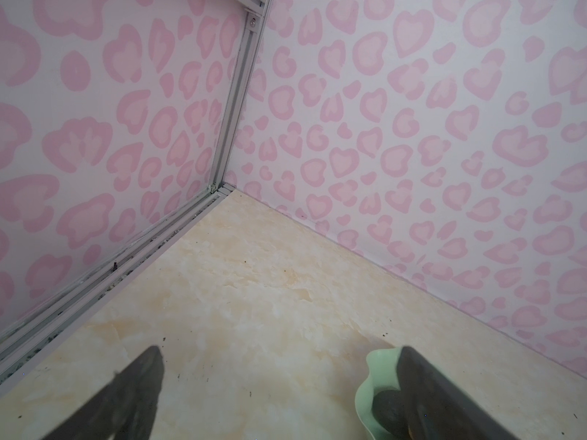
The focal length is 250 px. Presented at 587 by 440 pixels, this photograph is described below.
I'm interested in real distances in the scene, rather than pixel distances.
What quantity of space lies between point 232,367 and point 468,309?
2.245ft

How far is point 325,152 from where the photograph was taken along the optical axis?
626 millimetres

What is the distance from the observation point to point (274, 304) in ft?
1.467

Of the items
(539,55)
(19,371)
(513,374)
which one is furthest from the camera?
(513,374)

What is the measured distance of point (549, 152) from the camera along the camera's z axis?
0.531 metres

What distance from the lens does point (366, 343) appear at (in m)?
0.467

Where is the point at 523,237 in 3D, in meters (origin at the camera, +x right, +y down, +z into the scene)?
(0.531, 0.037, 0.607)

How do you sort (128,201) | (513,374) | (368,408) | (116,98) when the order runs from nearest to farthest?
1. (116,98)
2. (368,408)
3. (128,201)
4. (513,374)

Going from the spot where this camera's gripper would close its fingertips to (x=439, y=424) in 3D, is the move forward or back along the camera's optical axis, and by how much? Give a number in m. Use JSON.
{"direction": "back", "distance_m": 0.020}

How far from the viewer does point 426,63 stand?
0.512 m

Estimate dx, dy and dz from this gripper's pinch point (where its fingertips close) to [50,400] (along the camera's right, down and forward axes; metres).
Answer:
(-0.243, 0.123, 0.144)

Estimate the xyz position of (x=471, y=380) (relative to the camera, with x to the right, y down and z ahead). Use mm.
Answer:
(349, 296, 509)

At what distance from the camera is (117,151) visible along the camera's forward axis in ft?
1.152

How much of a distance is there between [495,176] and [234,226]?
587mm

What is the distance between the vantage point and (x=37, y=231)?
0.932 feet

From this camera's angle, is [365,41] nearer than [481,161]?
Yes

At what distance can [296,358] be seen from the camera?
388 millimetres

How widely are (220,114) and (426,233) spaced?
58.9cm

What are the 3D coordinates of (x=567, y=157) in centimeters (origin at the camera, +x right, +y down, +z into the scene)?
(54.4, -11.8, 52.8)

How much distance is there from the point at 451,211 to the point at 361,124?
0.965 feet

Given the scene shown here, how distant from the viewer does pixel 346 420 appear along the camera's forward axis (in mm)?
350

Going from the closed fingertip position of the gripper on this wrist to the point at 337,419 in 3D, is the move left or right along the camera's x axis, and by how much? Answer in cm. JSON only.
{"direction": "right", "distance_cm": 6.6}

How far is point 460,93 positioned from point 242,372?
62.5 centimetres

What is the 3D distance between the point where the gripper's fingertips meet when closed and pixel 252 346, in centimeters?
31.1

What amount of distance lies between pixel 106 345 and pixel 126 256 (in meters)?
0.185

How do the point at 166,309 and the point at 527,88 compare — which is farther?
the point at 527,88

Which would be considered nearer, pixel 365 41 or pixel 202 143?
pixel 365 41
